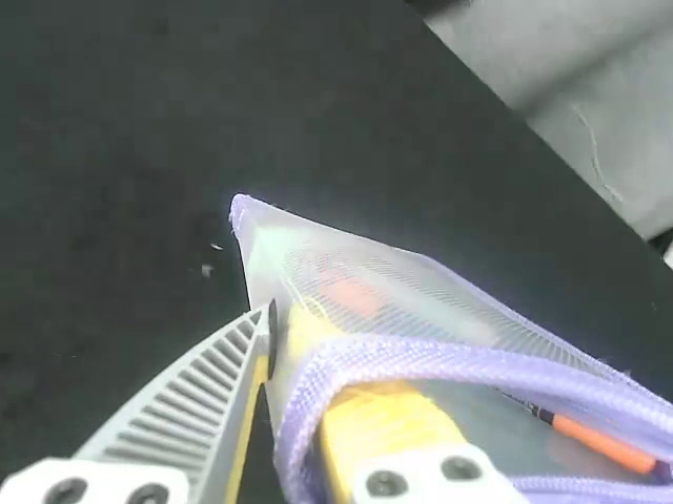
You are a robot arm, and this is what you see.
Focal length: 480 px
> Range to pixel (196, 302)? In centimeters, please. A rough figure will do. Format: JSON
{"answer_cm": 31}
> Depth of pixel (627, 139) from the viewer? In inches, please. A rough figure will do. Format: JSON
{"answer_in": 19}
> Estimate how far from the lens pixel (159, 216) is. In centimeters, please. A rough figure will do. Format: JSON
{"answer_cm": 32}
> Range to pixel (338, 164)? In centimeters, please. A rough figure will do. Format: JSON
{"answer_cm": 35}
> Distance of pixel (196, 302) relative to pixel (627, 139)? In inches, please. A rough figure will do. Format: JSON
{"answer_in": 18}
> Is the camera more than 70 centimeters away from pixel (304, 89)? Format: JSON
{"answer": false}
